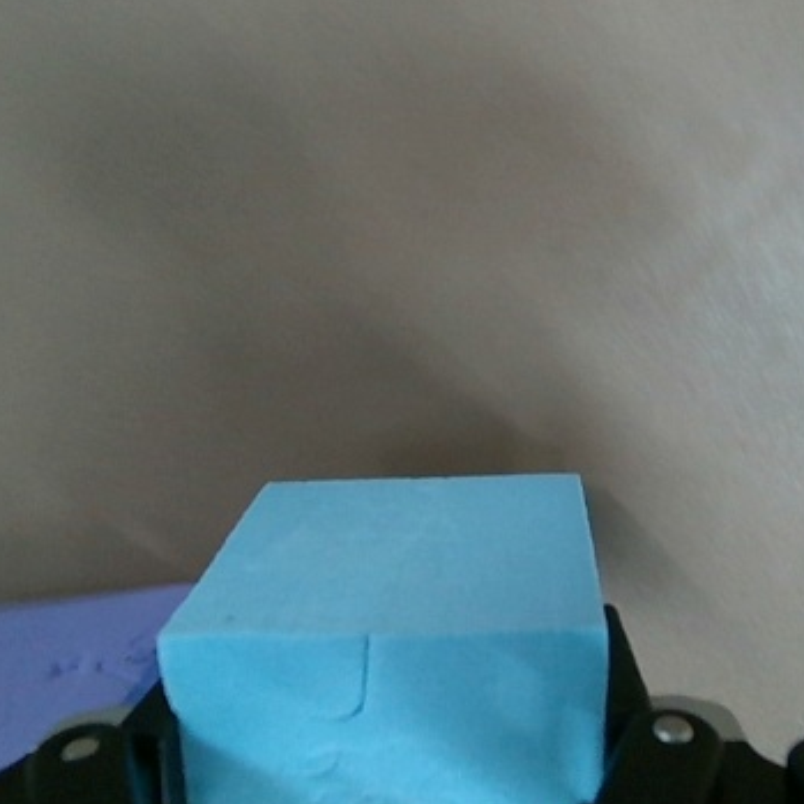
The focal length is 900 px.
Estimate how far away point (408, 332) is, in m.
0.176
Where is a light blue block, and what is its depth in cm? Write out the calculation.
Location: (385, 657)
Opposite edges: (162, 672), (607, 672)
Size in pixels = 607 - 162 = 445 px
Real size ≈ 5.8 cm
Distance = focal length * real size / size in pixels = 900 * 5.8 / 445 = 11.7 cm
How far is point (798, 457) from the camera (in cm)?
17.3
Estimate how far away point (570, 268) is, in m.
0.171
